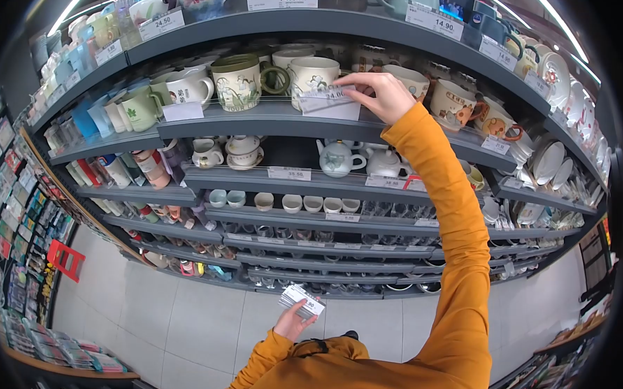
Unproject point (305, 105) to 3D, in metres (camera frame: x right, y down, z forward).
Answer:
(-0.009, -0.156, 0.351)

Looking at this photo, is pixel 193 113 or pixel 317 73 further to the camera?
pixel 193 113

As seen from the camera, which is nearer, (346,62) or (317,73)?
(317,73)

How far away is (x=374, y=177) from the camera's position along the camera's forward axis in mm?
489

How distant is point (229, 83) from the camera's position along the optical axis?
32.6cm

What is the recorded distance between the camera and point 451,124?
367mm

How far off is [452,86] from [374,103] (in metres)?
0.240

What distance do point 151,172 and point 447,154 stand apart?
0.805m

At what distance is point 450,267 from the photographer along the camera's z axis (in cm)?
28.8

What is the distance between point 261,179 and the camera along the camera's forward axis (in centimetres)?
51.7

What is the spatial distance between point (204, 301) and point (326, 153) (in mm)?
1467

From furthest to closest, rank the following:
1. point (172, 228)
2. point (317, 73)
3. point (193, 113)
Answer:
1. point (172, 228)
2. point (193, 113)
3. point (317, 73)

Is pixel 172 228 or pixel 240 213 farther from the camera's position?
pixel 172 228

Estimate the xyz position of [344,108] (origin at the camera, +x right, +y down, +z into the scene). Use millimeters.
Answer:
(59, -152, 355)

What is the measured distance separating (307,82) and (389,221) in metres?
0.496

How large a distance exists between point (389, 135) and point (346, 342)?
603mm

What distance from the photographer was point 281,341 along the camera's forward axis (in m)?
0.374

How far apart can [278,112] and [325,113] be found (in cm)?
9.0

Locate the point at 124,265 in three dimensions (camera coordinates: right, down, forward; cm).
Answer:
(-186.5, 69.5, 144.2)

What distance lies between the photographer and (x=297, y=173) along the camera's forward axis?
496mm

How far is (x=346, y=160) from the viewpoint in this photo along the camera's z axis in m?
0.485

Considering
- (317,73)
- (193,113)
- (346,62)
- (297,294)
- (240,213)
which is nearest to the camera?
(317,73)

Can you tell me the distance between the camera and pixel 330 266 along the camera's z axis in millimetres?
964
